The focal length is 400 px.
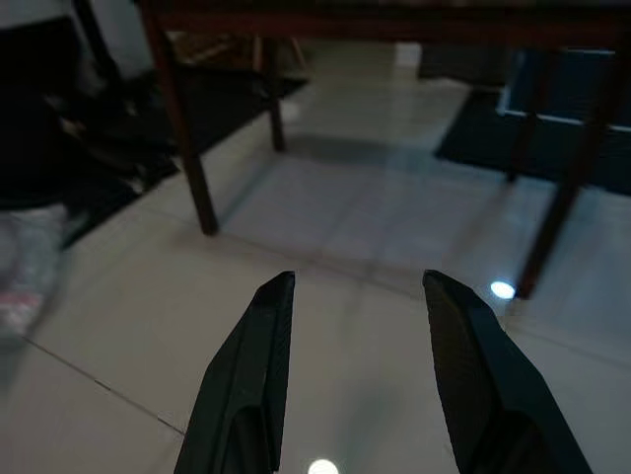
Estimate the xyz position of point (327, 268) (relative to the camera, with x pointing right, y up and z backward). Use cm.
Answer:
(3.7, -9.8, -109.1)

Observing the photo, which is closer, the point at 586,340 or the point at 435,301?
the point at 435,301

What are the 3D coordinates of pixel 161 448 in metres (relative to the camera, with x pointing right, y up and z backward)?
(-0.289, -0.411, -0.759)

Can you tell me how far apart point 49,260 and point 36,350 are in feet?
0.906

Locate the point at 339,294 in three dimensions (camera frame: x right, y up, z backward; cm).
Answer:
(6.4, -15.8, -101.1)

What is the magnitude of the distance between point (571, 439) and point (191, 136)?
3.454ft

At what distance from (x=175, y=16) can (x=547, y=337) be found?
41.97 inches

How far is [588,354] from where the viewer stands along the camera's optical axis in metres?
0.858

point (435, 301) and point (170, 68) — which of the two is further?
point (170, 68)

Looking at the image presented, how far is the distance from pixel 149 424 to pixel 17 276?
21.41 inches

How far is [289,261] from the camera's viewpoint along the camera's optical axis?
112.0 cm

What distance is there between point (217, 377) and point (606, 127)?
2.864 feet

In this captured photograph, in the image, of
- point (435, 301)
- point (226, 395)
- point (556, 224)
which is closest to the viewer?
point (226, 395)

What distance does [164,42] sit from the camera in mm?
874

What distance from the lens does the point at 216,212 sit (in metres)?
1.316

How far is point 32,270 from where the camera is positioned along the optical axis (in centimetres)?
105.0

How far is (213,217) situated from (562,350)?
0.954m

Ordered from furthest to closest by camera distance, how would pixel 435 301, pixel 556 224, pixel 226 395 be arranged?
pixel 556 224 → pixel 435 301 → pixel 226 395

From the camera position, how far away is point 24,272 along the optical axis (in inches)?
40.62

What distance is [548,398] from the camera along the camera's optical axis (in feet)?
0.233

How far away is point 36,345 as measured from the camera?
950 millimetres

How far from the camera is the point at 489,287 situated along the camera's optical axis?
1.007 meters

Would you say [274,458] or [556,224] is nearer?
[274,458]
